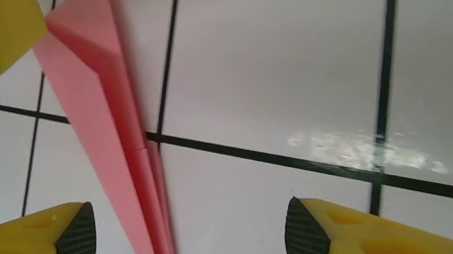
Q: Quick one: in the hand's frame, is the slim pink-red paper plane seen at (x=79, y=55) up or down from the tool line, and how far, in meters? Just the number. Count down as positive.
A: 0.022
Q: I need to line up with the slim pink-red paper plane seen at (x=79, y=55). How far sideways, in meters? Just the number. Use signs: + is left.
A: 0.063
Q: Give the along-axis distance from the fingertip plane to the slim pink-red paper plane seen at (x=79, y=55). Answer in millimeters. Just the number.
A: 147
